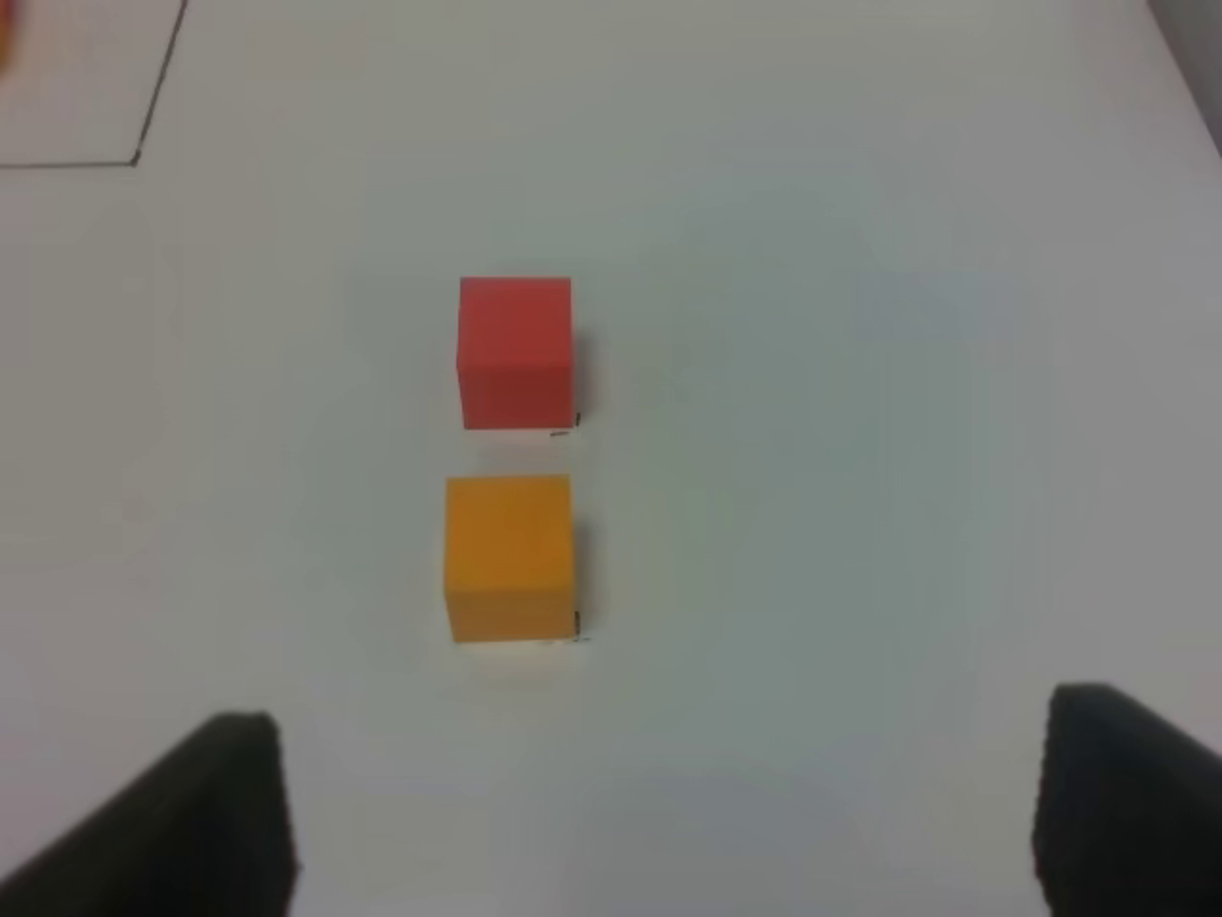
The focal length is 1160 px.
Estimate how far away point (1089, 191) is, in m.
0.526
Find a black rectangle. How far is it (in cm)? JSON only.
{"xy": [69, 86], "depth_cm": 54.5}
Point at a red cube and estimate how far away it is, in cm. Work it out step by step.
Pixel: (518, 348)
Endpoints: (516, 277), (516, 428)
Apparent span = 428 − 277 = 151 px
Physical span ≈ 5.6 cm
Distance = focal length × physical span / apparent span = 1160 × 5.6 / 151 = 43.0 cm
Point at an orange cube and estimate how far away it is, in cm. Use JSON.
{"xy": [510, 556], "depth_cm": 36.4}
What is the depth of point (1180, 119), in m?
0.558
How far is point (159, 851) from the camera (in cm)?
9.1
